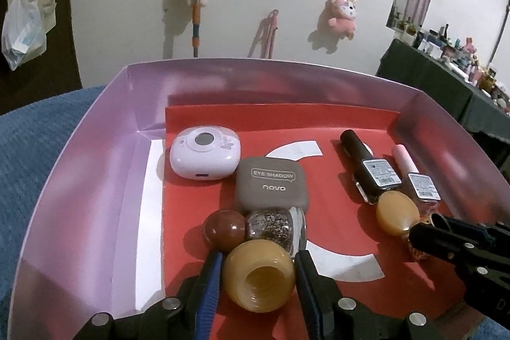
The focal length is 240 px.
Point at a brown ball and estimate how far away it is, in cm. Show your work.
Position in the image: (224, 230)
Edge pixels: (224, 209), (224, 252)
Span in pixels = 252 - 209 = 43 px
Actual span ≈ 2.4 cm
Depth = focal length · actual span / span in pixels = 240 · 2.4 / 43 = 13.4 cm
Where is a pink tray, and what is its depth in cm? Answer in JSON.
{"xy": [64, 181], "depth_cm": 8.5}
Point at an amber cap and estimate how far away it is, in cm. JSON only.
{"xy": [259, 281], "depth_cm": 10.7}
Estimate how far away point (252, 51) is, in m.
1.118
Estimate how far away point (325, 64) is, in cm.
122.9
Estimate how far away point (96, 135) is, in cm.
12.0
